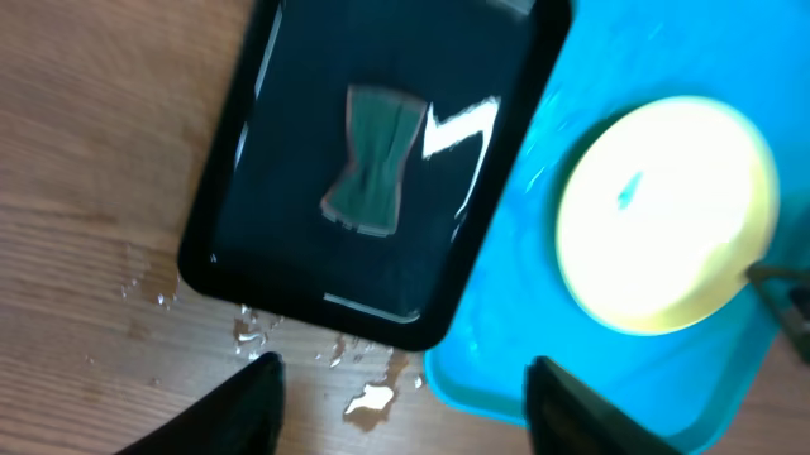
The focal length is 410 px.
Query: Camera-to-black tray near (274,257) range in meters? Format: JSON
Result: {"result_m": 0.297}
Query: For the black tray, what's the left/right correction for the gripper in meters? Format: JSON Count right as positive.
Result: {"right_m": -0.096}
